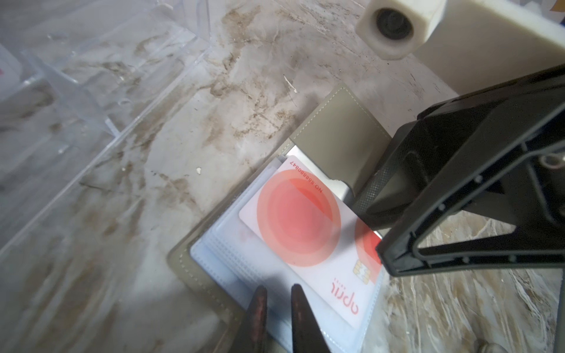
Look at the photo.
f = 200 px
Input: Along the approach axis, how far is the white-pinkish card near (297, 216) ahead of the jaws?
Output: Around 3.2 cm.
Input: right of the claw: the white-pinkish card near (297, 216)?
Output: Yes.
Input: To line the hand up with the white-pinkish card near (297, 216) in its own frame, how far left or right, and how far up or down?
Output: 1.0 cm right / 2.0 cm up.
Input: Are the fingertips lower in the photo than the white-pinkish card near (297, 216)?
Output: Yes.
